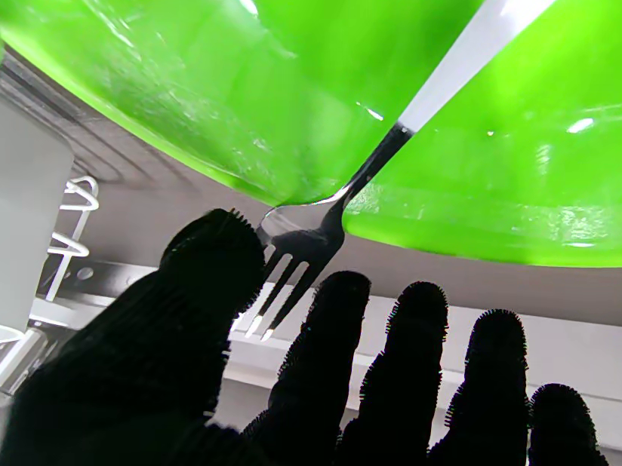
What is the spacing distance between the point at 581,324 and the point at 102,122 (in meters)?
0.35

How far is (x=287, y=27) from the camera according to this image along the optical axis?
0.338ft

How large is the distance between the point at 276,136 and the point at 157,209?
0.24 meters

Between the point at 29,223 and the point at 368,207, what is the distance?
15.1 cm

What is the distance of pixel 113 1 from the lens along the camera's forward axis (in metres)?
0.09

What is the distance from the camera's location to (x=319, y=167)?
0.11 m

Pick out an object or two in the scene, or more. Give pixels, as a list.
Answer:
- slim steel fork (312, 236)

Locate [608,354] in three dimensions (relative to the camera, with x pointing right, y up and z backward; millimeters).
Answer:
(220, -90, -279)

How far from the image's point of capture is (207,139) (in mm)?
108

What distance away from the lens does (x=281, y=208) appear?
0.12 meters

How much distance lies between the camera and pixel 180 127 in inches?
4.13

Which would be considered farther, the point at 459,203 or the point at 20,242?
the point at 20,242

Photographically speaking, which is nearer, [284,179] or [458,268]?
[284,179]

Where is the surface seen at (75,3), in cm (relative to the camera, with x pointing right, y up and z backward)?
(-4.5, 4.5, -8.6)

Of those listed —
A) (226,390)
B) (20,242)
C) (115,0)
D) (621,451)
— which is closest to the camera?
(115,0)

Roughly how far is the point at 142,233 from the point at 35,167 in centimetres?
21.7

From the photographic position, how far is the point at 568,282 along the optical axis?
24.3 centimetres

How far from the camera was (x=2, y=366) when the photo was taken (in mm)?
534
